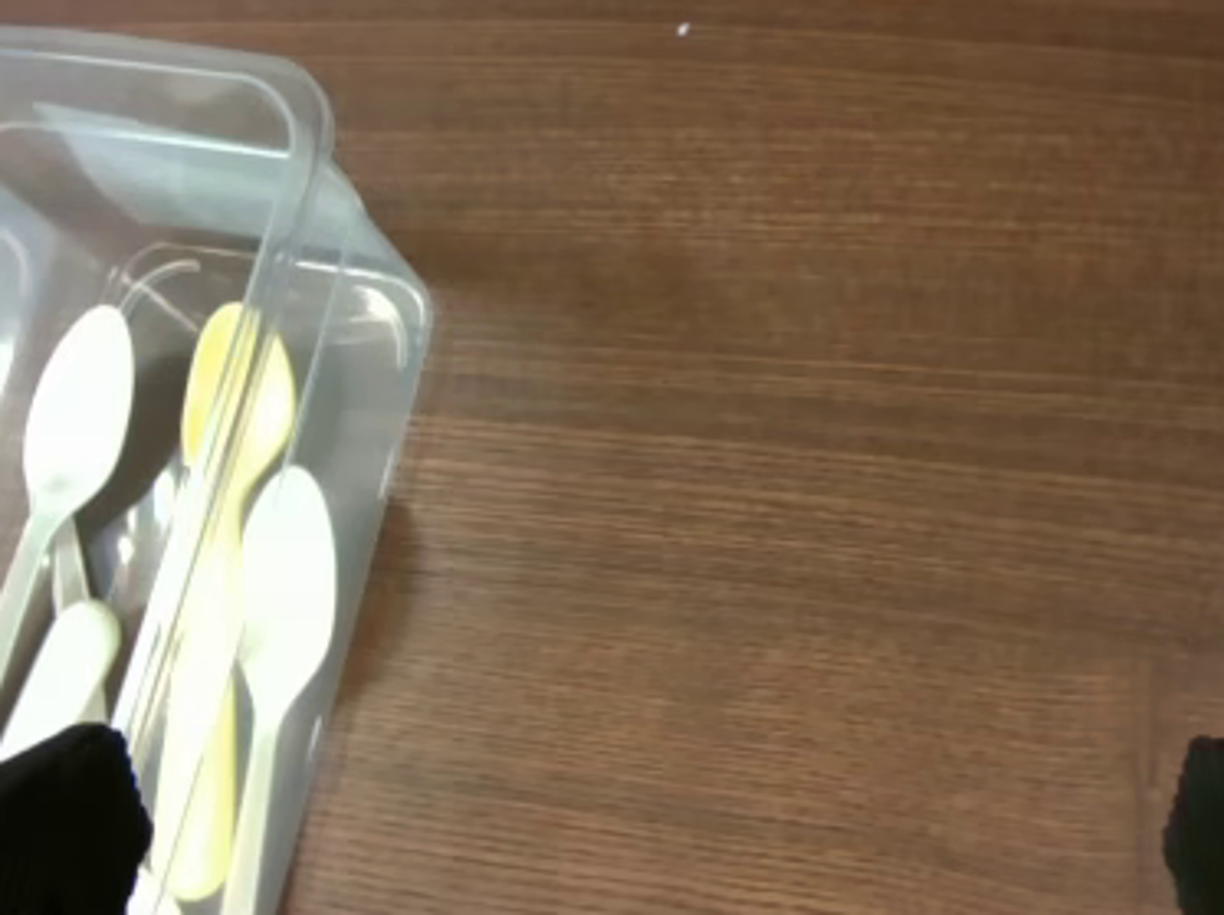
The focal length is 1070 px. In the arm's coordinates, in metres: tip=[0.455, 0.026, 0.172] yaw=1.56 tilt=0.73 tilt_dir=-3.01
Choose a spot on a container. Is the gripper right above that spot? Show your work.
Container: at (41, 172)
Spot straight below the gripper: (752, 742)
Error right in the picture ~ -0.193 m
Error up in the picture ~ 0.151 m
Picture right, in the arm's axes = (cos(yaw), sin(yaw)) = (cos(1.56), sin(1.56)) = (0.011, 1.000)
Picture up, in the arm's axes = (-sin(yaw), cos(yaw)) = (-1.000, 0.011)
Move = error right * picture right + error up * picture up = -0.193 * (0.011, 1.000) + 0.151 * (-1.000, 0.011) = (-0.153, -0.191) m
New position = tip + move = (0.455, 0.026) + (-0.153, -0.191) = (0.302, -0.165) m
Length of the move = sqrt((-0.153)**2 + (-0.191)**2) = 0.245 m
Lined up (within 0.02 m)? 0.245 >= 0.02, so no
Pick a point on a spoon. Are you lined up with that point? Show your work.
Spoon: at (90, 375)
Spot straight below the gripper: (752, 742)
Error right in the picture ~ -0.186 m
Error up in the picture ~ 0.099 m
Picture right, in the arm's axes = (cos(yaw), sin(yaw)) = (cos(1.56), sin(1.56)) = (0.011, 1.000)
Picture up, in the arm's axes = (-sin(yaw), cos(yaw)) = (-1.000, 0.011)
Move = error right * picture right + error up * picture up = -0.186 * (0.011, 1.000) + 0.099 * (-1.000, 0.011) = (-0.101, -0.185) m
New position = tip + move = (0.455, 0.026) + (-0.101, -0.185) = (0.354, -0.159) m
Length of the move = sqrt((-0.101)**2 + (-0.185)**2) = 0.211 m
Lined up (within 0.02 m)? 0.211 >= 0.02, so no
